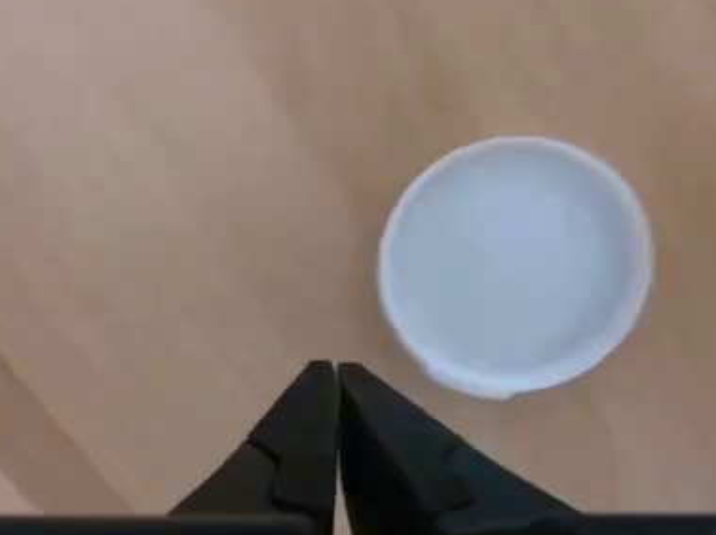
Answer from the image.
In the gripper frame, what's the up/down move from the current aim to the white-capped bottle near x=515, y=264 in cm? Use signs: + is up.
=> 1.9
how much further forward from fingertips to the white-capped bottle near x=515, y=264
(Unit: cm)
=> 0.9
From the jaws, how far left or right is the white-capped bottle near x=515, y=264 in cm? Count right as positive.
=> 3.2
